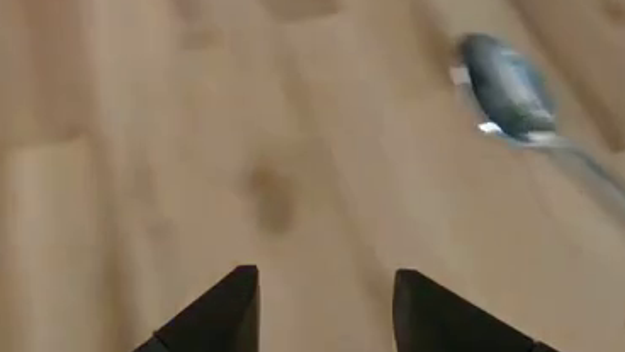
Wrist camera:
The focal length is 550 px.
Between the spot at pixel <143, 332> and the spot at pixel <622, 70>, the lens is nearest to the spot at pixel <143, 332>.
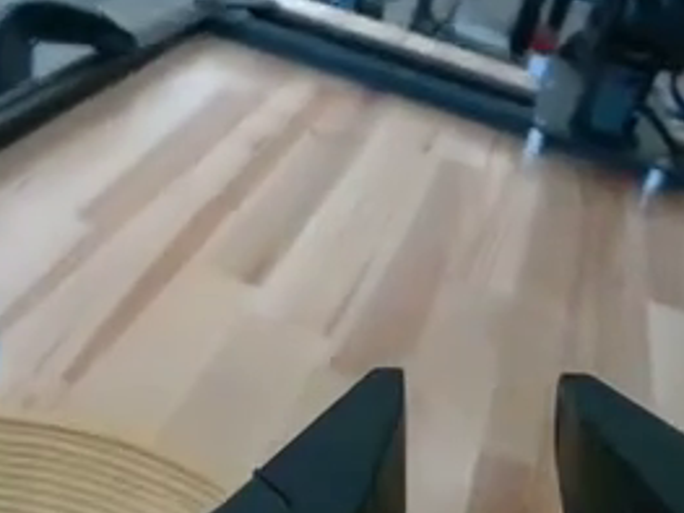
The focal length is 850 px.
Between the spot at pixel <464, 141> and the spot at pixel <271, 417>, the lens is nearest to the spot at pixel <271, 417>.
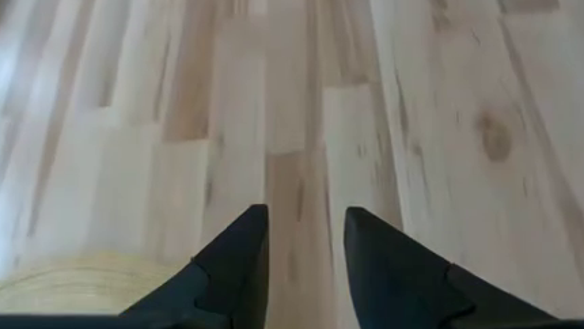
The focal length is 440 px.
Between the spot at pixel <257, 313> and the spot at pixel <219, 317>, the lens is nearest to the spot at pixel <219, 317>.
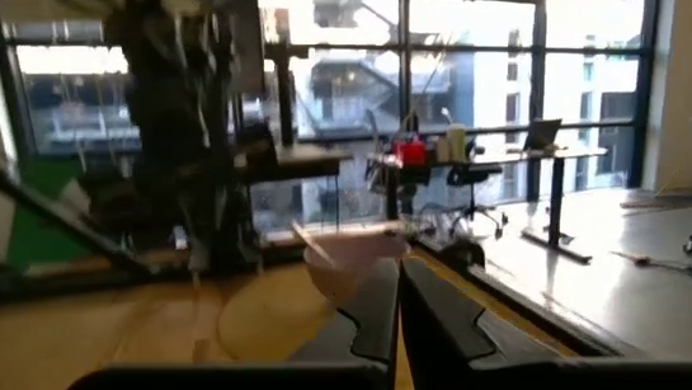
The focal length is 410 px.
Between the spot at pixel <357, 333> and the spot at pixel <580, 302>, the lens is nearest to the spot at pixel <357, 333>.
